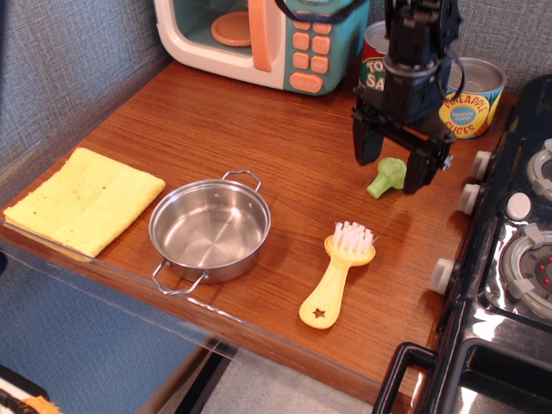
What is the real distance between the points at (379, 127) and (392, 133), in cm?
1.6
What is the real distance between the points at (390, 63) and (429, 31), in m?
0.039
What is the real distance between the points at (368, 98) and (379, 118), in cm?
2.1
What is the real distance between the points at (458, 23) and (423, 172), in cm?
11.3
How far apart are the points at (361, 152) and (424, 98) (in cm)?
8.1
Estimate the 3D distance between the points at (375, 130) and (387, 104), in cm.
3.9
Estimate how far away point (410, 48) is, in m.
0.377
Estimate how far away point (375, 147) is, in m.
0.479
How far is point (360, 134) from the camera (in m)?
0.459
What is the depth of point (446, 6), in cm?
34.8
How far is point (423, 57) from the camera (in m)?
0.376
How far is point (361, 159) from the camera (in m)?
0.477
